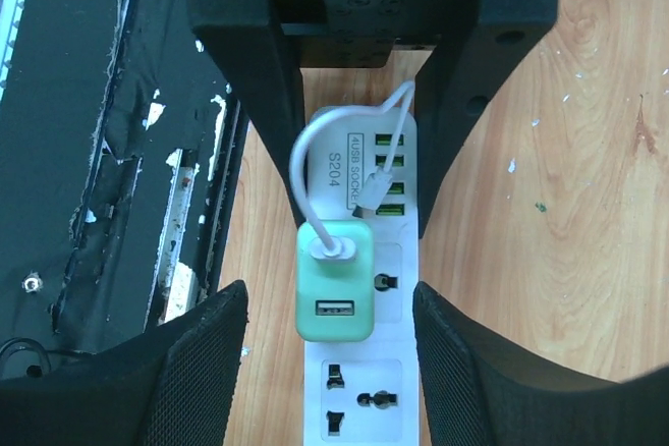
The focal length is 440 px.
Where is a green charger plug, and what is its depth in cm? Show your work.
Pixel: (333, 282)
Opposite edges: (335, 220), (335, 341)
Size in the image = 341 - 220 = 121 px
True size ~ 4.3 cm
Depth = focal length * true size / size in the image = 440 * 4.3 / 121 = 15.6 cm
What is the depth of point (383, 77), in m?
0.23
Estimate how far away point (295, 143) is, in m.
0.16
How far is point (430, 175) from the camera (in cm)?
17.6
